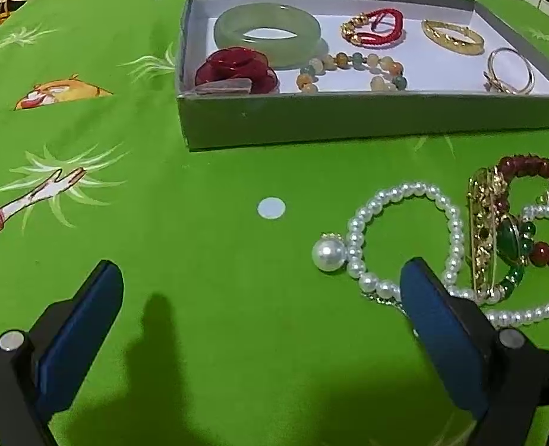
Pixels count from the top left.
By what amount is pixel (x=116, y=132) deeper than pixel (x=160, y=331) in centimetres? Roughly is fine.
6 centimetres

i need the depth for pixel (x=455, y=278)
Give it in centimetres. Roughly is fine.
14 centimetres

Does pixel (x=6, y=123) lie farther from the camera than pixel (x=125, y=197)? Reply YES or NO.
YES

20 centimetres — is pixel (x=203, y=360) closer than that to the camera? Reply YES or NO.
YES

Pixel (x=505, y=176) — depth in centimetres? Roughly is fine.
18 centimetres

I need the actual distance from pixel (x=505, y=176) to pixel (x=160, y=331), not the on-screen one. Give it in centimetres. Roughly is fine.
19 centimetres

